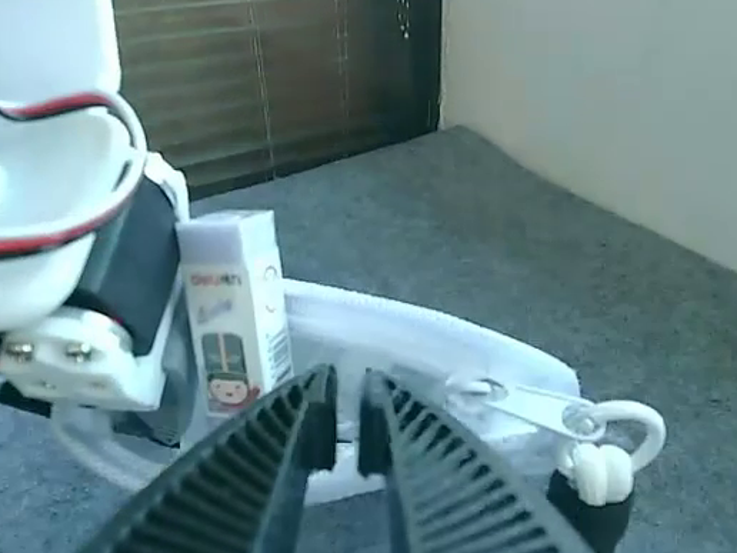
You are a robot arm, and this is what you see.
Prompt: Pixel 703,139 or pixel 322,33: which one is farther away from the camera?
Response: pixel 322,33

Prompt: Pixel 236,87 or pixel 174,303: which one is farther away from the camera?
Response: pixel 236,87

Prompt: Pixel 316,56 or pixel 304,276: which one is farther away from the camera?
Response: pixel 316,56

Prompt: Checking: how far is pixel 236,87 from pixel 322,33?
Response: approx. 10 centimetres

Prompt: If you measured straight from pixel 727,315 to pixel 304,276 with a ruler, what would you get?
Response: approx. 29 centimetres

